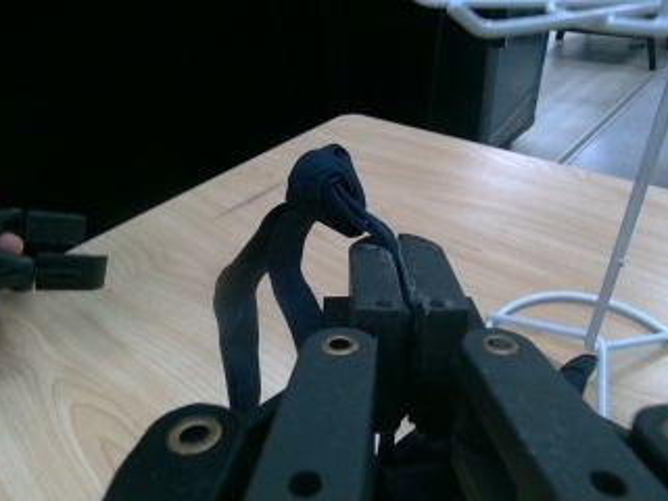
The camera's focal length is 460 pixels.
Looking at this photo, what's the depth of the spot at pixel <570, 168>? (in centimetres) 46.6cm
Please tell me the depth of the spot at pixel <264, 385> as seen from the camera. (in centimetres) 28.4cm
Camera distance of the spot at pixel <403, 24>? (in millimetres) 1266mm
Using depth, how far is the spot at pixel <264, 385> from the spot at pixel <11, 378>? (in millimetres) 173mm
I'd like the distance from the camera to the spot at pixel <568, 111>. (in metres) 2.210m
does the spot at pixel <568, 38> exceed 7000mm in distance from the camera No
